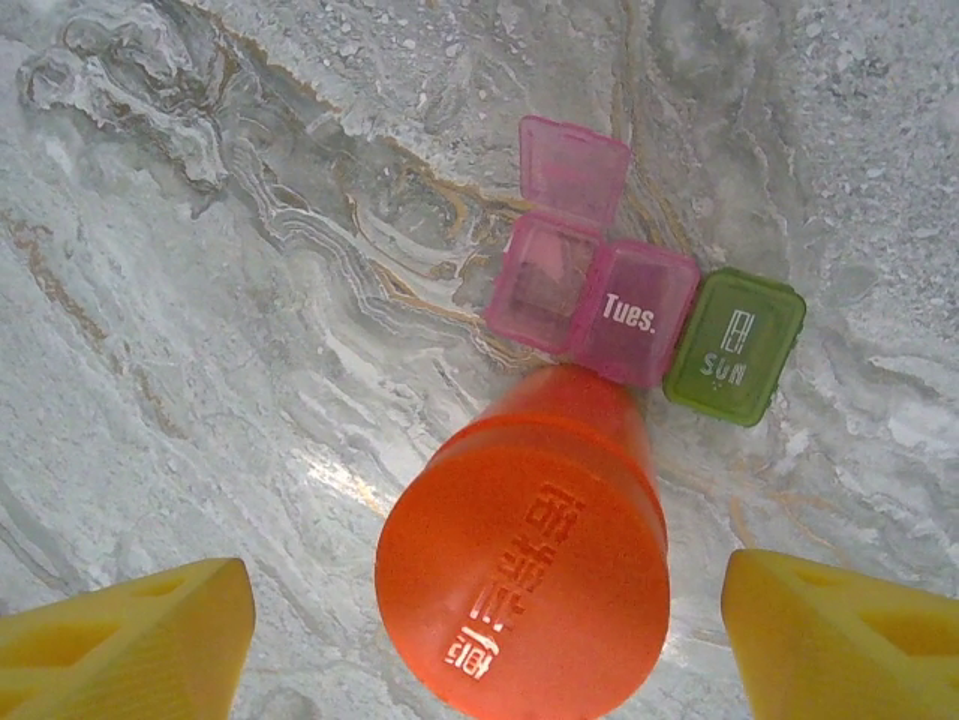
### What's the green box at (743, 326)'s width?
The green box at (743, 326): about 2.8 cm.

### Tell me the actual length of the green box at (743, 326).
It's about 4.1 cm long.

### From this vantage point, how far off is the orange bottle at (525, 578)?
10.6 cm.

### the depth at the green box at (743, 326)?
16.2 cm from the camera.

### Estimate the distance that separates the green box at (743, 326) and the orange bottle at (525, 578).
Best guess: 9.9 cm.

